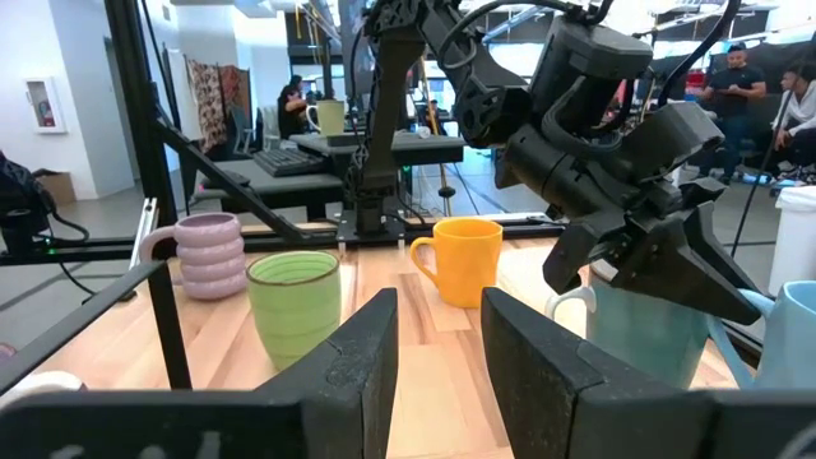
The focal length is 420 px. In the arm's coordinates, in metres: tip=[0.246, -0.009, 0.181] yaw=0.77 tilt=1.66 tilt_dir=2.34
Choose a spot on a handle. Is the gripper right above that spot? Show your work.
Handle: pixel (760, 301)
Where the gripper would land: below the picture
Gap right in the picture ≈ 0.200 m
Gap up in the picture ≈ 0.122 m
Picture right, in the arm's axes = (cos(yaw), sin(yaw)) = (cos(0.77), sin(0.77)) = (0.718, 0.696)
Picture up, in the arm's axes = (-sin(yaw), cos(yaw)) = (-0.696, 0.718)
Move = gap right × picture right + gap up × picture up = 0.200 × (0.718, 0.696) + 0.122 × (-0.696, 0.718) = (0.059, 0.227) m
New position = tip + move = (0.246, -0.009) + (0.059, 0.227) = (0.305, 0.218) m
Distance to move = √(0.059² + 0.227²) = 0.235 m
Lined up (within 0.02 m)? 0.235 ≥ 0.02, so no
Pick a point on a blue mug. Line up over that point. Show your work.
Blue mug: pixel (786, 371)
Where the gripper would land: below the picture
Gap right in the picture ≈ 0.188 m
Gap up in the picture ≈ 0.086 m
Picture right, in the arm's axes = (cos(yaw), sin(yaw)) = (cos(0.77), sin(0.77)) = (0.718, 0.696)
Picture up, in the arm's axes = (-sin(yaw), cos(yaw)) = (-0.696, 0.718)
Move = gap right × picture right + gap up × picture up = 0.188 × (0.718, 0.696) + 0.086 × (-0.696, 0.718) = (0.075, 0.193) m
New position = tip + move = (0.246, -0.009) + (0.075, 0.193) = (0.321, 0.184) m
Distance to move = √(0.075² + 0.193²) = 0.207 m
Lined up already (within 0.02 m)? 0.207 ≥ 0.02, so no
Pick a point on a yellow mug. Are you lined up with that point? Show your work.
Yellow mug: pixel (466, 242)
Where the gripper would land: below the picture
Gap right in the picture ≈ 0.064 m
Gap up in the picture ≈ 0.382 m
Picture right, in the arm's axes = (cos(yaw), sin(yaw)) = (cos(0.77), sin(0.77)) = (0.718, 0.696)
Picture up, in the arm's axes = (-sin(yaw), cos(yaw)) = (-0.696, 0.718)
Move = gap right × picture right + gap up × picture up = 0.064 × (0.718, 0.696) + 0.382 × (-0.696, 0.718) = (-0.220, 0.319) m
New position = tip + move = (0.246, -0.009) + (-0.220, 0.319) = (0.026, 0.310) m
Distance to move = √((-0.220)² + 0.319²) = 0.388 m
Lined up (within 0.02 m)? 0.388 ≥ 0.02, so no
